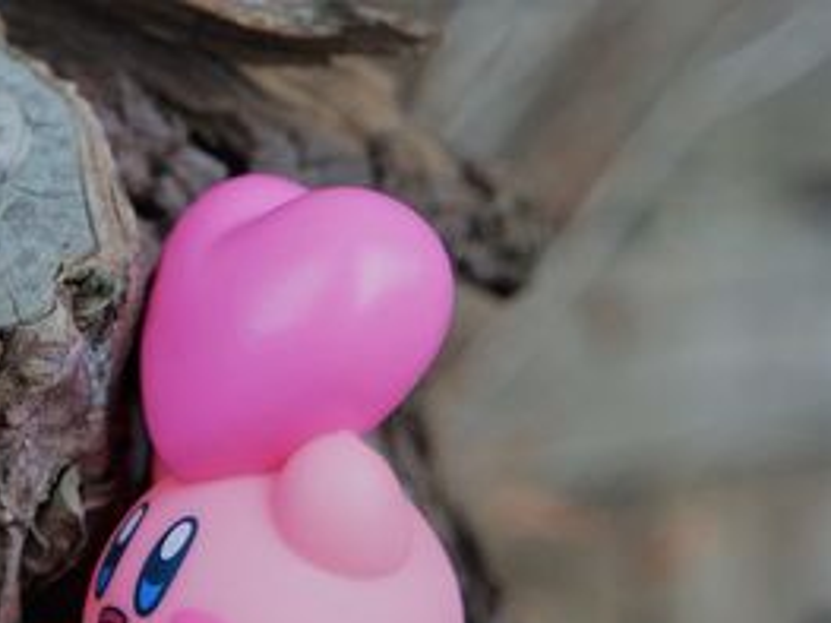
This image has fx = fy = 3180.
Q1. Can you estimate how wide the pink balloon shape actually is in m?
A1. approx. 0.029 metres

